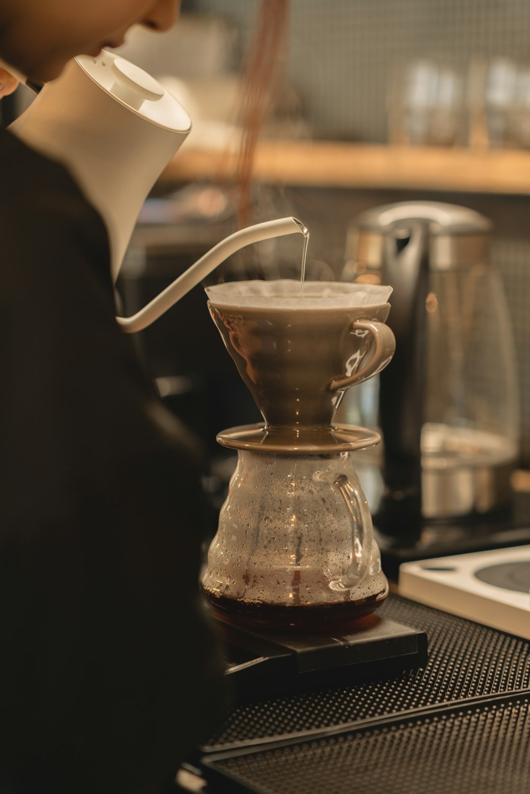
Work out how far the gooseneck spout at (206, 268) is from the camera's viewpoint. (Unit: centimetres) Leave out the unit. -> 96.9
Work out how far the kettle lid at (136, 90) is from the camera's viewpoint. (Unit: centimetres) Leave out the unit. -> 101.8
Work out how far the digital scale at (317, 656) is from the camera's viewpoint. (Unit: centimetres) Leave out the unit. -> 92.3
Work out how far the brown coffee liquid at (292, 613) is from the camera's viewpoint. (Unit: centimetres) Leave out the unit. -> 93.8
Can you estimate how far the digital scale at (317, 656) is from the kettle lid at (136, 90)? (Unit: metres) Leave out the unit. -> 0.378
